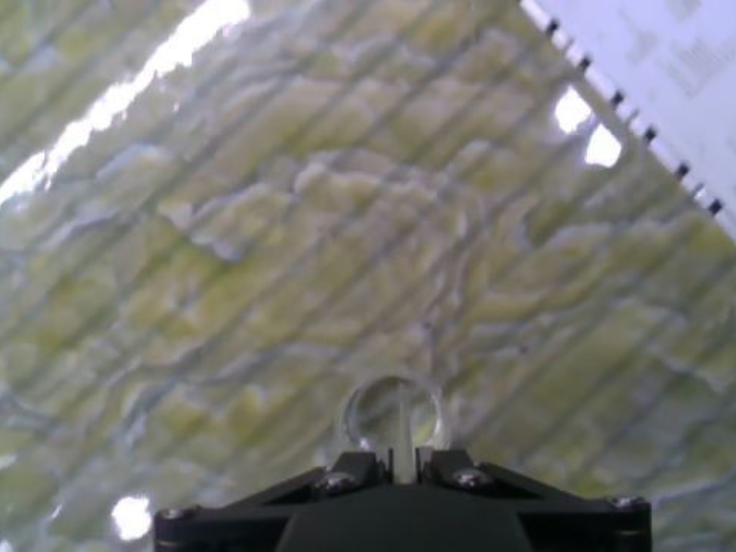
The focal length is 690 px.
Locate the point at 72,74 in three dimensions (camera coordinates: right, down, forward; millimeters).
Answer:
(-242, -166, 592)

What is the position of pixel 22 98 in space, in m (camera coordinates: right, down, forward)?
(-0.284, -0.146, 0.595)

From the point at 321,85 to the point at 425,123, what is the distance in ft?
0.30

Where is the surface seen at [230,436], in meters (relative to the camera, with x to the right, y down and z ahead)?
(-0.110, 0.130, 0.572)

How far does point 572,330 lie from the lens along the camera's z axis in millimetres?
554

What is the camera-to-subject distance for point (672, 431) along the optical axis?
21.46 inches

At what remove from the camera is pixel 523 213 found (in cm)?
56.0

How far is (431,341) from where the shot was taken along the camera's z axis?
56.3 centimetres

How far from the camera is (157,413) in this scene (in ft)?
1.90

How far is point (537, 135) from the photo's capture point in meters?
0.56

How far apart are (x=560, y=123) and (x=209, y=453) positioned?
1.287 feet

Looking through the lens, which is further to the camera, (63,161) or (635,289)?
(63,161)

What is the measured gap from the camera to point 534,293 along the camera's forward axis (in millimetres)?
557

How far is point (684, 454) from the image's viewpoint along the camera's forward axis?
21.40 inches

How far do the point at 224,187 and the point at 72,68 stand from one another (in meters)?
0.16

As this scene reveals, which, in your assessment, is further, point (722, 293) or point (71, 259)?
point (71, 259)

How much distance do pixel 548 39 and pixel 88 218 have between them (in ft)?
1.33

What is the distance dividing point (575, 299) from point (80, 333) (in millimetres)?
404

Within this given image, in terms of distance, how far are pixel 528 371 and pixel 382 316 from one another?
0.416 feet

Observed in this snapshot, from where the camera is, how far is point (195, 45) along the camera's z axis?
585 mm
